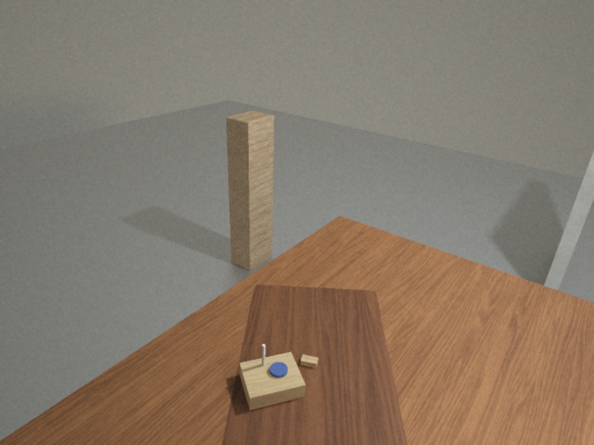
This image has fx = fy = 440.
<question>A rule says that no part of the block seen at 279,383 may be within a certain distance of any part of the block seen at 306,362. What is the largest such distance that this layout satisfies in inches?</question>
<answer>about 0.7 in</answer>
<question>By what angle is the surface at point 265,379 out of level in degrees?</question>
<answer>about 0 degrees</answer>
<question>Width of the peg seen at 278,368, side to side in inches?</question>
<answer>about 1.3 in</answer>
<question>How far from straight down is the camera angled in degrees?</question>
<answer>about 62 degrees</answer>
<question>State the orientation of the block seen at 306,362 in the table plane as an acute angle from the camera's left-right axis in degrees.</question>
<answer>about 14 degrees</answer>
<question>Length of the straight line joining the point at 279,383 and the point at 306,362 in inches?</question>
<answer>about 3.5 in</answer>
